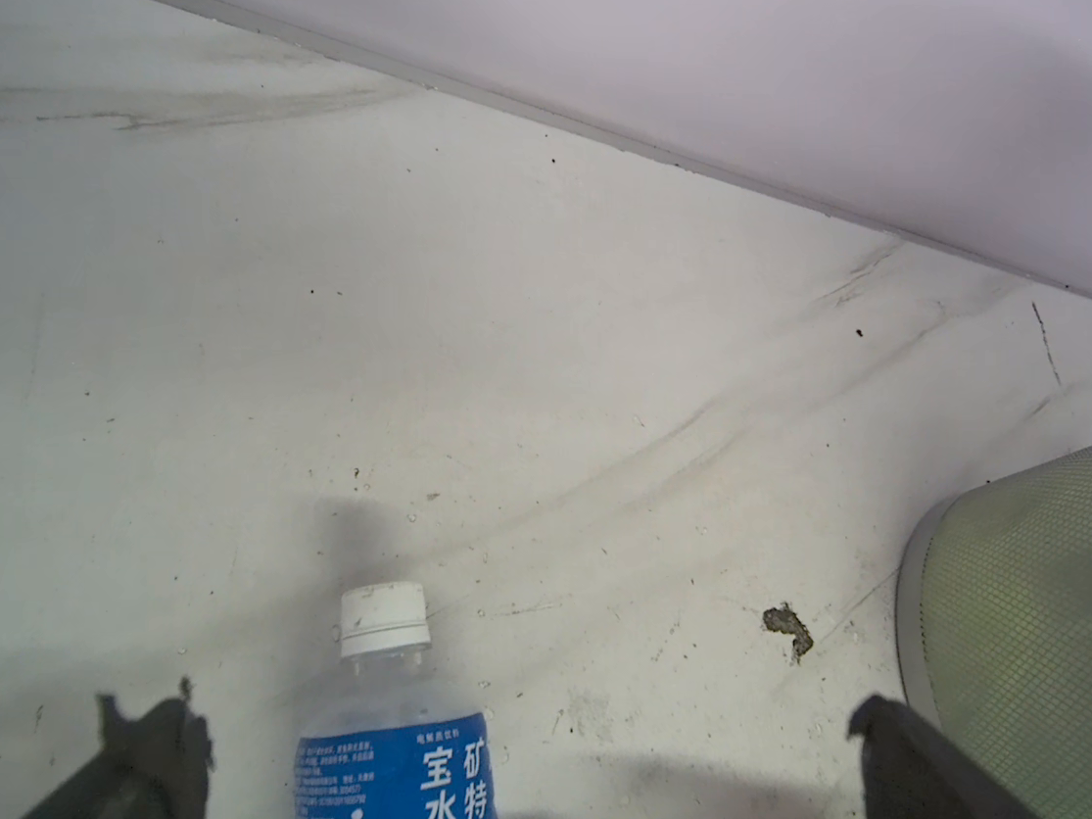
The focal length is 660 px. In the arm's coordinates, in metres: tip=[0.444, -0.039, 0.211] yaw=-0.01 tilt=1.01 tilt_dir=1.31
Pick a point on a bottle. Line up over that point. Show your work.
Bottle: pixel (394, 779)
Where the gripper would land: (381, 741)
Offset right in the picture ≈ 0.005 m
Offset up in the picture ≈ -0.010 m
Picture right, in the arm's axes = (cos(yaw), sin(yaw)) = (cos(-0.01), sin(-0.01)) = (1.000, -0.010)
Picture up, in the arm's axes = (-sin(yaw), cos(yaw)) = (0.010, 1.000)
Move = offset right × picture right + offset up × picture up = 0.005 × (1.000, -0.010) + (-0.010) × (0.010, 1.000) = (0.005, -0.010) m
Goal = tip + move = (0.444, -0.039) + (0.005, -0.010) = (0.449, -0.049) m
Length of the move = √(0.005² + (-0.010)²) = 0.011 m
Lined up before the move (within 0.02 m)? 0.011 < 0.02, so yes
